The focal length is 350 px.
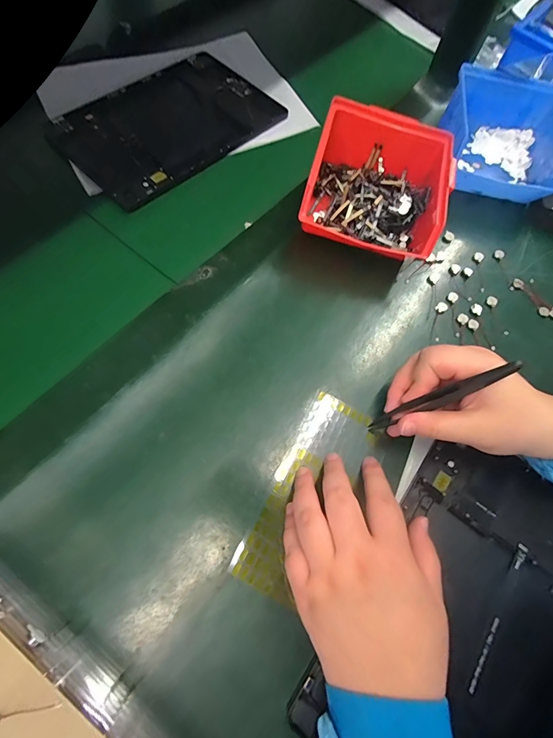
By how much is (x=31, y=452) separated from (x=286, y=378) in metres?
0.196

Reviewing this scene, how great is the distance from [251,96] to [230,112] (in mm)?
39

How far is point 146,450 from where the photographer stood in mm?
260

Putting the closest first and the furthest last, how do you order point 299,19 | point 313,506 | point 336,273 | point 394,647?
point 394,647
point 313,506
point 336,273
point 299,19

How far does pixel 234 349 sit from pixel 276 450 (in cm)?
9.1

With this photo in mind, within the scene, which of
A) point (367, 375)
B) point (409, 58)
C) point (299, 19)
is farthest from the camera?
point (299, 19)

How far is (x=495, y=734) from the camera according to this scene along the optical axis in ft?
0.709

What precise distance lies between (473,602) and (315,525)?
13.0 centimetres

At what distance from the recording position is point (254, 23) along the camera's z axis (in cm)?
59.8

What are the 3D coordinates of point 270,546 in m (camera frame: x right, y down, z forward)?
(-0.004, 0.125, 0.248)

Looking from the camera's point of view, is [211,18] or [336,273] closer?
[336,273]

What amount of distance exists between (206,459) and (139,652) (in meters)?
0.121

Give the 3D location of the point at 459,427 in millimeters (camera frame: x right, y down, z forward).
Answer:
(125, 40, 241)

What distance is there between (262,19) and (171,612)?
832 mm

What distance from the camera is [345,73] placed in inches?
21.89

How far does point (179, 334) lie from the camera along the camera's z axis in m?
0.295

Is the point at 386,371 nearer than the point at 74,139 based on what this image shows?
Yes

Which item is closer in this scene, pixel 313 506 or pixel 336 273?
pixel 313 506

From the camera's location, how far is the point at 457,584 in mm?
248

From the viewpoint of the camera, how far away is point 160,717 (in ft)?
0.680

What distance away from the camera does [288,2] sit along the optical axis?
1.887 feet

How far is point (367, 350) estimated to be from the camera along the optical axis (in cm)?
31.3

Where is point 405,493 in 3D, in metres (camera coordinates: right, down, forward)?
(0.098, 0.094, 0.268)
